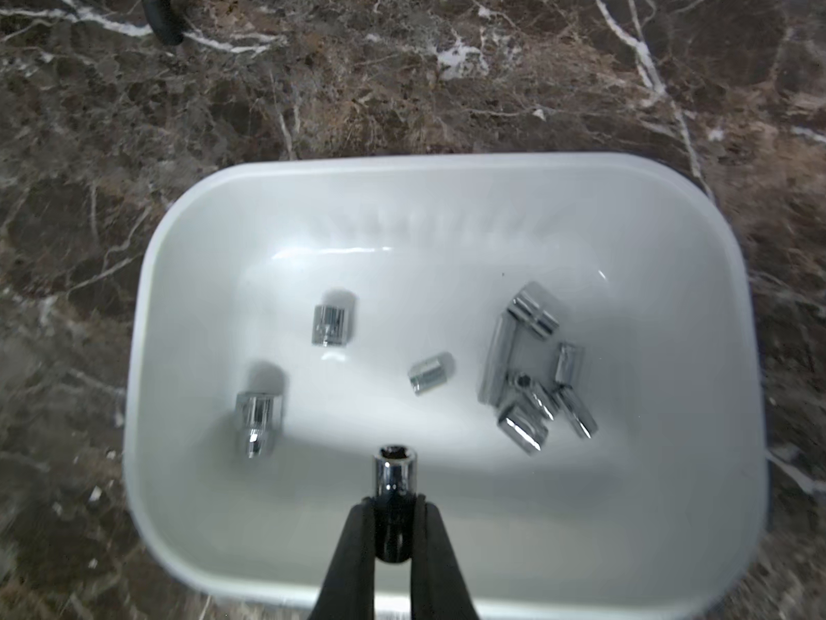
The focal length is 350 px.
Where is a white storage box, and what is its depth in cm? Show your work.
Location: (435, 164)
Edge pixels: (128, 386), (759, 386)
Span in the image = 759 - 128 = 631 px
Real span ~ 24.5 cm
Distance = focal length * real span / span in the image = 350 * 24.5 / 631 = 13.6 cm
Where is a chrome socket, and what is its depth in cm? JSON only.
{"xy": [396, 471], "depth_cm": 9.0}
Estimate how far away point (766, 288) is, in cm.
19.3
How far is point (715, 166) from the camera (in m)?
0.203
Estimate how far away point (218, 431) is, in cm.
18.4
